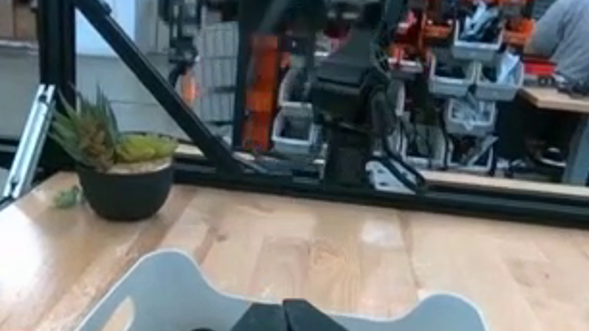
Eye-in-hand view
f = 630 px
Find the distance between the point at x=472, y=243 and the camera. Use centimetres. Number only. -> 67
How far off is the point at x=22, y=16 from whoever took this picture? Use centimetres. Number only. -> 465
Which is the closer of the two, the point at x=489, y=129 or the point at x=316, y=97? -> point at x=316, y=97
